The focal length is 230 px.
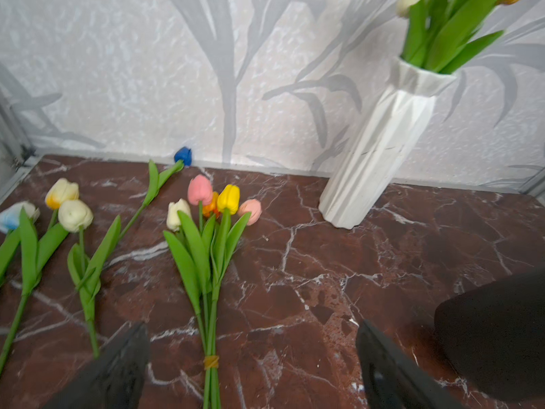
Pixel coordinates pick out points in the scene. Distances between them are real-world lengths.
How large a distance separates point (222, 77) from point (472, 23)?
1.043ft

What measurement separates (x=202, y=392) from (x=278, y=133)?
1.347 feet

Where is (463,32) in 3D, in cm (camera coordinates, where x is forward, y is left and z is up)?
(22.8, -17.5, 14.9)

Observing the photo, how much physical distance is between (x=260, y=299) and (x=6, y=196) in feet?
1.344

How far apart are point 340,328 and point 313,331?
3.7cm

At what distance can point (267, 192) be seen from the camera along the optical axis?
17.46 inches

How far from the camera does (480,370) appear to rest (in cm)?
26.0

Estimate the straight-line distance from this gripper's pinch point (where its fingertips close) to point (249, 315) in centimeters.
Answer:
21.2

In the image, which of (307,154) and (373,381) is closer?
(373,381)

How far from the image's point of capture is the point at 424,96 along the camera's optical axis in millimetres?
280

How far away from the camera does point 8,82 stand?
33.5 centimetres

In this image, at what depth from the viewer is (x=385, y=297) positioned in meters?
0.353

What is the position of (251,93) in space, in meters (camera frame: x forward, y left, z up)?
(0.415, 0.039, 0.189)

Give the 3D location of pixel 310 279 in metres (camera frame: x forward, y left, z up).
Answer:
(0.343, -0.054, -0.103)

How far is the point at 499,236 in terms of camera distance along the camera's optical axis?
0.507 metres

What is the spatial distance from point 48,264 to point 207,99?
33.4 centimetres

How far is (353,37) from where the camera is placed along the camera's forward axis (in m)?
0.382

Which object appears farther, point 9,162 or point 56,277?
point 9,162

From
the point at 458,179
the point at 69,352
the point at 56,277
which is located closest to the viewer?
the point at 69,352

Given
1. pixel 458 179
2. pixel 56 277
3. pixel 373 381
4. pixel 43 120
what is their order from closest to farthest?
1. pixel 373 381
2. pixel 56 277
3. pixel 43 120
4. pixel 458 179

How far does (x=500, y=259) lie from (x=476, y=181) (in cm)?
27.5

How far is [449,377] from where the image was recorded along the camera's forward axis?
30.0cm

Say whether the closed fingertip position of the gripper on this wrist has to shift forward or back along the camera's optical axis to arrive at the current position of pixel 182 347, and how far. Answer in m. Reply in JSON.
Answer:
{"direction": "forward", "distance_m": 0.155}

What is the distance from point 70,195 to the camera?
31.1cm

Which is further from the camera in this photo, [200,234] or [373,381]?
[200,234]

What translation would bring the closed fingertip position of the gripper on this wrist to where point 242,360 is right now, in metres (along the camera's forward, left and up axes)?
(0.162, 0.026, -0.113)

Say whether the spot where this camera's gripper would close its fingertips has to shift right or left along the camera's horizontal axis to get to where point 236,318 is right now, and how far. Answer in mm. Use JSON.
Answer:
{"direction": "left", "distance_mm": 36}
